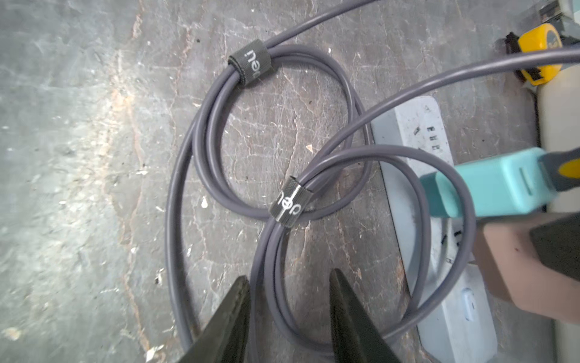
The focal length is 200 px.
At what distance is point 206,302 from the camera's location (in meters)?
0.111

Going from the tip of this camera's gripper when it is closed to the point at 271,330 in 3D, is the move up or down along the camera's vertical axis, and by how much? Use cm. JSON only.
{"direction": "down", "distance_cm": 3.4}

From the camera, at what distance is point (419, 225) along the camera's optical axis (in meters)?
0.136

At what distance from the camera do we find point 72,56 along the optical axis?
0.104 metres

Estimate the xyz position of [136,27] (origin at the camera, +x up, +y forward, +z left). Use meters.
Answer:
(0.079, 0.116, 0.086)

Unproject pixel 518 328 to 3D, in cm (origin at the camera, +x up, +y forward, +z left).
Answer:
(-13.4, 19.1, -22.0)

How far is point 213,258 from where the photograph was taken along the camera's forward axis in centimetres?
11.4

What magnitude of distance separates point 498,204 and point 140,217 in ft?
0.586

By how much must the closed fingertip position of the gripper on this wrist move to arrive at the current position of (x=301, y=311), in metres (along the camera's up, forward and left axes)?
(-0.028, 0.032, -0.009)

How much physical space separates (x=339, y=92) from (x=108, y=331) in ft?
0.623

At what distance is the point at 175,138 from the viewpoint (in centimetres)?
11.6

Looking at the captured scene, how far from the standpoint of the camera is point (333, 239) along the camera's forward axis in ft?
0.459

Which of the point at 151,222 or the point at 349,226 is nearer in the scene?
the point at 151,222

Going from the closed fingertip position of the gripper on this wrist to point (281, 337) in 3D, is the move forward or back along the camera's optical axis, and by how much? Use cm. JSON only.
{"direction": "forward", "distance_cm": 2.6}

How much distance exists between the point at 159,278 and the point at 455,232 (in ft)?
0.612

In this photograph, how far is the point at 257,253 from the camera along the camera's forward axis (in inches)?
4.38

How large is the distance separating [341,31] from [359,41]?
18 mm

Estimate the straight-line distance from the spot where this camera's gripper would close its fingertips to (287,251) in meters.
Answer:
0.034

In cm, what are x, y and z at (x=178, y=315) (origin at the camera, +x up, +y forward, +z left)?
(-6.6, 10.3, 5.5)

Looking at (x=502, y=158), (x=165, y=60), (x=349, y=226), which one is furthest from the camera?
(x=349, y=226)

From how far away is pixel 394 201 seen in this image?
0.499 ft

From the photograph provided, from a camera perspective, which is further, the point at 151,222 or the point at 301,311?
the point at 301,311

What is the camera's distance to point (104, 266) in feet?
0.322

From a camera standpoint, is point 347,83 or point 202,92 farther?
point 347,83

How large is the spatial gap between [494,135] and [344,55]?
193mm

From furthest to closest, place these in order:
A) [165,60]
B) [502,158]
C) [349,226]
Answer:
[349,226] > [165,60] > [502,158]

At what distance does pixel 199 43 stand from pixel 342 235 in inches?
5.91
